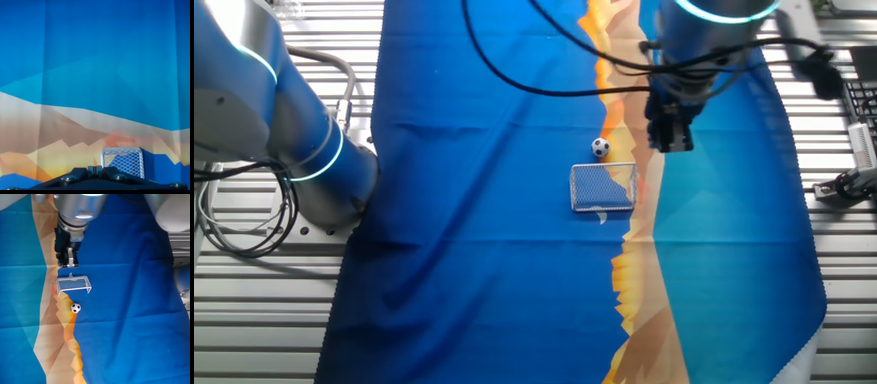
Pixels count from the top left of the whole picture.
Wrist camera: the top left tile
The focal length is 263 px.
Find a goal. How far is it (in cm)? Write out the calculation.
Position in the image: (122, 161)
Edge pixels: (101, 162), (143, 162)
Size in the image = 143 - 101 = 42 px
Actual size ≈ 6.3 cm
Depth = focal length · actual size / size in the image = 263 · 6.3 / 42 = 39.4 cm
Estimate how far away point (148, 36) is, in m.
0.43
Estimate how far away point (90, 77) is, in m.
0.42
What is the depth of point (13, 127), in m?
0.41
